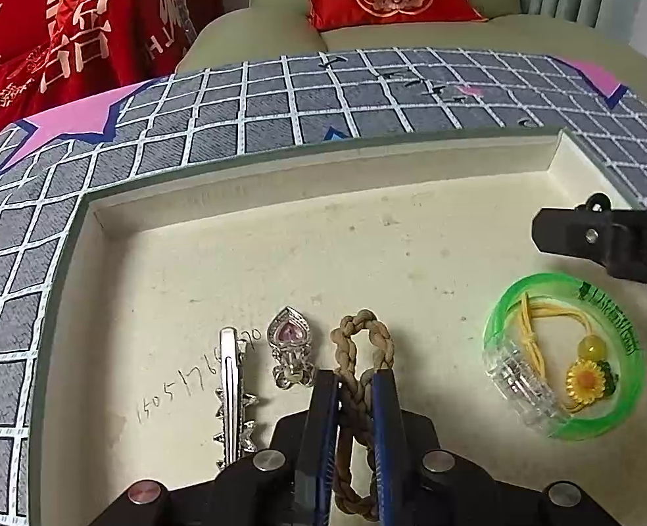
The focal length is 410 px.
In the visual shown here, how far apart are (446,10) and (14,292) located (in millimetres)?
950

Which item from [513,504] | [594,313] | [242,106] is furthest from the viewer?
[242,106]

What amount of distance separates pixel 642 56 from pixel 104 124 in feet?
3.25

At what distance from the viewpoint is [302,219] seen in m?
0.21

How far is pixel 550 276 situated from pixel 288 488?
0.15 m

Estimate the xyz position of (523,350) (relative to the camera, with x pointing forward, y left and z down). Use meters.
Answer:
(0.139, -0.076, 0.033)

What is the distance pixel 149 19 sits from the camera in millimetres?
618

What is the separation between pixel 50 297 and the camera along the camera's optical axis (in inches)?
5.75

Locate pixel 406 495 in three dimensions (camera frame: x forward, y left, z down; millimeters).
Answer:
(67, -15, 44)

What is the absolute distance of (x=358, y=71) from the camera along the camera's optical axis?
341 millimetres

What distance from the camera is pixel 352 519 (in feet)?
0.38

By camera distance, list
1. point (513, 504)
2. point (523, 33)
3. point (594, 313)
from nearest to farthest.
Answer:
point (513, 504), point (594, 313), point (523, 33)

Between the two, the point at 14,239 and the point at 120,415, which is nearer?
the point at 120,415

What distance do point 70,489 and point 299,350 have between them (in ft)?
0.35

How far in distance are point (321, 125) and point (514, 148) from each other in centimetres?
13.4

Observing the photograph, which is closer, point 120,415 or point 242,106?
point 120,415

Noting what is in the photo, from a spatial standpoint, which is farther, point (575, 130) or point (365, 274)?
point (575, 130)

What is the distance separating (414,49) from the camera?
38.3 cm

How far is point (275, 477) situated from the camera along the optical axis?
71 mm

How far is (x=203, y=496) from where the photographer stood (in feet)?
0.23

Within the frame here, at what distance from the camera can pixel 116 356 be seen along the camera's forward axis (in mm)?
161

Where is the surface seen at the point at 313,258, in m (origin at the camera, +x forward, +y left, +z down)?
(0.193, 0.005, -0.002)

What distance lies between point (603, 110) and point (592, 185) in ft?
0.67
